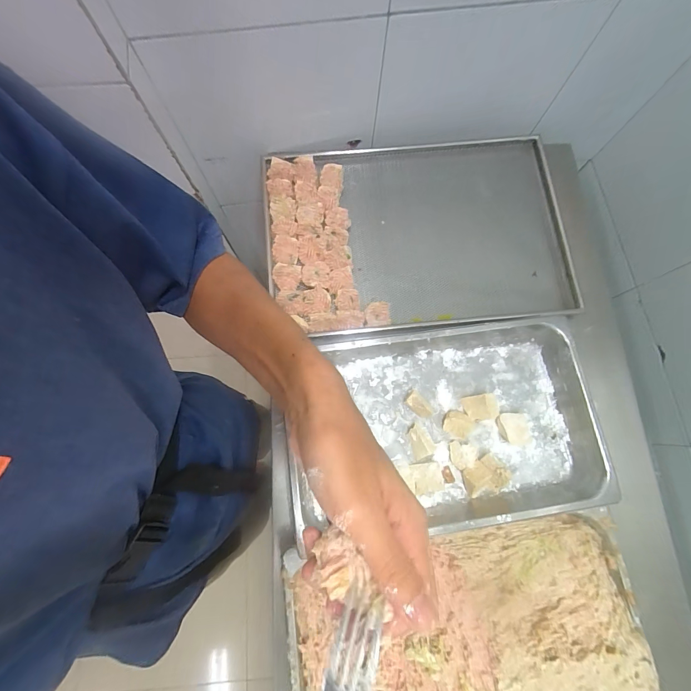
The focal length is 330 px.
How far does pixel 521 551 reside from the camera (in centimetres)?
51.2

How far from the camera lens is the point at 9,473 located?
0.569 ft

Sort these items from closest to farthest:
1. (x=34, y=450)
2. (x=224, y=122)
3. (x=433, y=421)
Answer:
(x=34, y=450) → (x=433, y=421) → (x=224, y=122)

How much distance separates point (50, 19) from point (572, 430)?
1.016 m

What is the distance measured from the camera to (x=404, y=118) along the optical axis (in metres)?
0.857

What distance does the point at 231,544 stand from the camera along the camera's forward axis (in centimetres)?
58.9

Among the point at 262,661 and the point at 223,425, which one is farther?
the point at 262,661

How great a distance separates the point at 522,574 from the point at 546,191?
0.758 meters

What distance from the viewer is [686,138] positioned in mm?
855

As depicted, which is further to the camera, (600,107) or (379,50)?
(600,107)

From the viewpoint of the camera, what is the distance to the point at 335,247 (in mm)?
673

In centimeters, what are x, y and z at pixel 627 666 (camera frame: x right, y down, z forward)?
(40.7, 46.3, 48.0)

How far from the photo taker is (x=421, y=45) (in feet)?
2.059

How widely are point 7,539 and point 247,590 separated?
1.760 meters

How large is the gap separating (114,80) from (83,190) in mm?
440

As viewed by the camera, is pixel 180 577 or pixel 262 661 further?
pixel 262 661

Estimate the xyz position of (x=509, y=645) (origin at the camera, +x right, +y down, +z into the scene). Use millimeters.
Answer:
(238, 435, 483)

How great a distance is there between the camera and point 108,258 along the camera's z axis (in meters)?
0.242

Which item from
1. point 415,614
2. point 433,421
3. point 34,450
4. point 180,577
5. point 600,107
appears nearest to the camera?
point 415,614

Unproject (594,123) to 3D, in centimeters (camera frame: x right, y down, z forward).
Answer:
(63.7, -56.9, 85.3)

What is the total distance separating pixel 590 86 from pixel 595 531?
92.5 centimetres

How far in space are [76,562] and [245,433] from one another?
29.7 cm

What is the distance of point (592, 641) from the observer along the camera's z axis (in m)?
0.481
